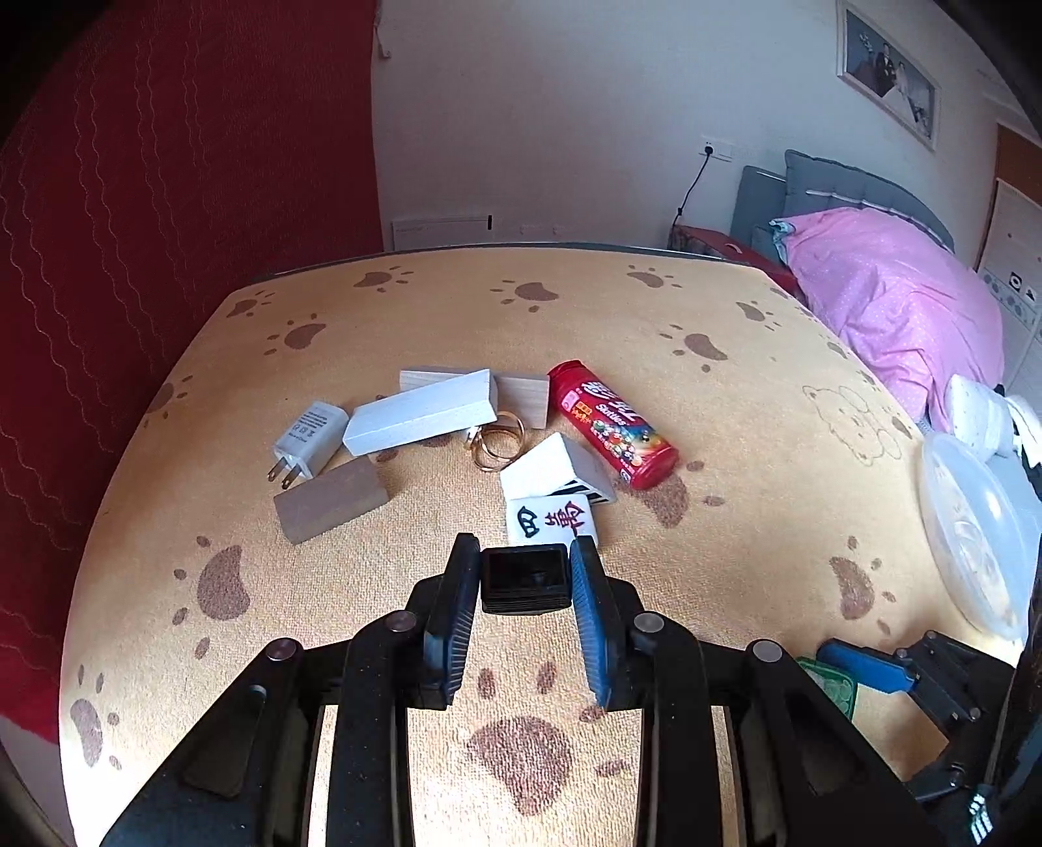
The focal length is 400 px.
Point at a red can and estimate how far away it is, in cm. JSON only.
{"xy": [642, 457], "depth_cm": 20.0}
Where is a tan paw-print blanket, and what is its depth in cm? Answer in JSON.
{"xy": [783, 528], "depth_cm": 20.0}
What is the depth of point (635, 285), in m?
0.398
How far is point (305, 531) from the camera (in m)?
0.180
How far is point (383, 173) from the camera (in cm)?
122.7
